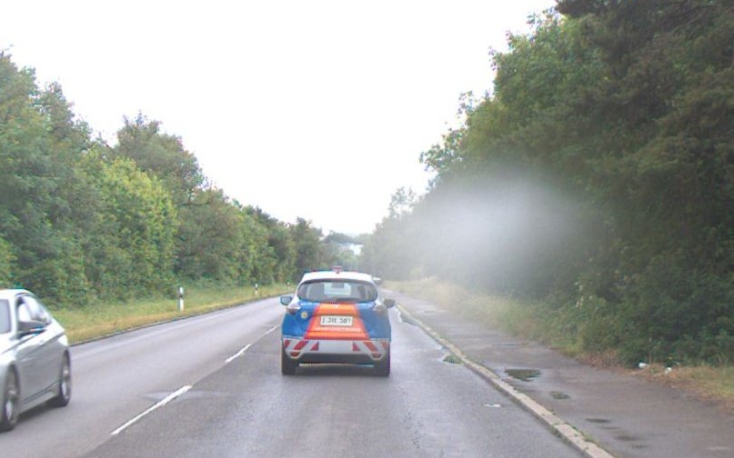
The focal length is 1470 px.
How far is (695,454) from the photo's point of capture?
12.0 m

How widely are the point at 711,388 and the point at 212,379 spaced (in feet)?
24.9

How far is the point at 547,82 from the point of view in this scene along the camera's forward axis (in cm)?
3373

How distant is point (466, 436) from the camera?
1389 centimetres

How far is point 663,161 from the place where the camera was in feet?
65.1

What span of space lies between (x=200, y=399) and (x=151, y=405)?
36.5 inches

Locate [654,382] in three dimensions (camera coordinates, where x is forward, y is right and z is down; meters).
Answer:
(19.23, 3.79, 1.92)

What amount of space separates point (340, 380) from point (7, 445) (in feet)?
28.1

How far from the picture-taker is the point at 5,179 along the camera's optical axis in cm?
5187

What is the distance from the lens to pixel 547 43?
1351 inches

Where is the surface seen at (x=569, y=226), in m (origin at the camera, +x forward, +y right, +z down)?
(31.98, 4.43, -0.05)

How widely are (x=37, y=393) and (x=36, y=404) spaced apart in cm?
13

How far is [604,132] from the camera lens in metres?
22.0

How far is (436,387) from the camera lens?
20.2 m

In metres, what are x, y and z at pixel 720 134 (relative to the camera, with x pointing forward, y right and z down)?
(20.08, 4.86, -1.23)

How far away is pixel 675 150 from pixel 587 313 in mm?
7520

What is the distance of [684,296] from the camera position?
2181cm

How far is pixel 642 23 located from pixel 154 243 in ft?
178
